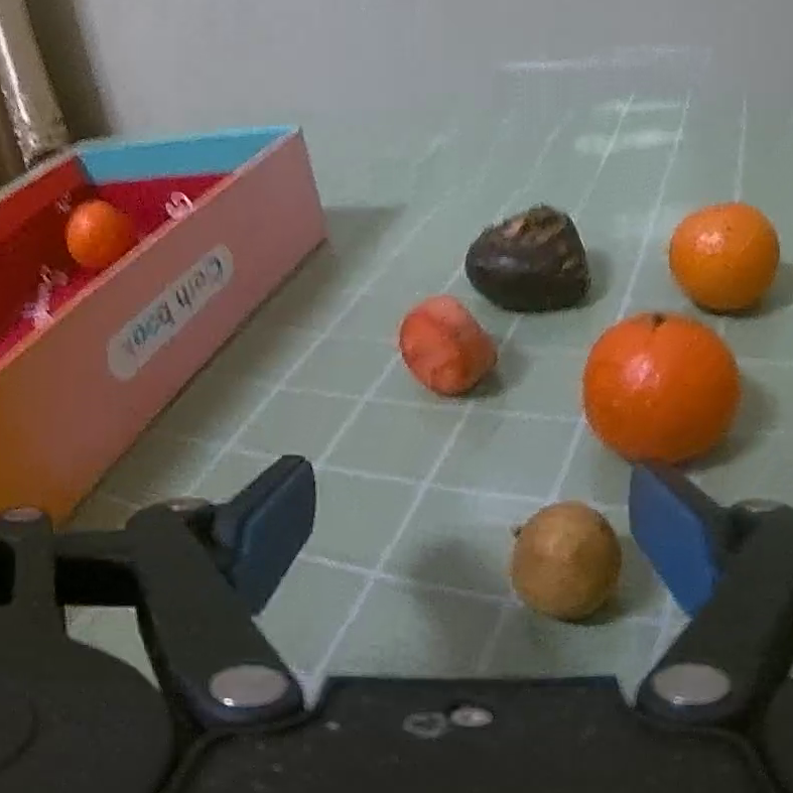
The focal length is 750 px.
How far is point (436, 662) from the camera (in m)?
0.152
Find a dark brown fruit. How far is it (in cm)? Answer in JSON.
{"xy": [527, 261], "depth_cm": 26.4}
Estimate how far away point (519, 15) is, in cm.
52.9
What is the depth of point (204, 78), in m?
0.672
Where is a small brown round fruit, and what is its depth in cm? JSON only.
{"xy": [566, 548], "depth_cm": 14.6}
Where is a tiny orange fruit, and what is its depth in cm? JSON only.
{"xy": [722, 248], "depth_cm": 23.2}
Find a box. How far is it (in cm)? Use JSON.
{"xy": [50, 362], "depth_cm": 20.4}
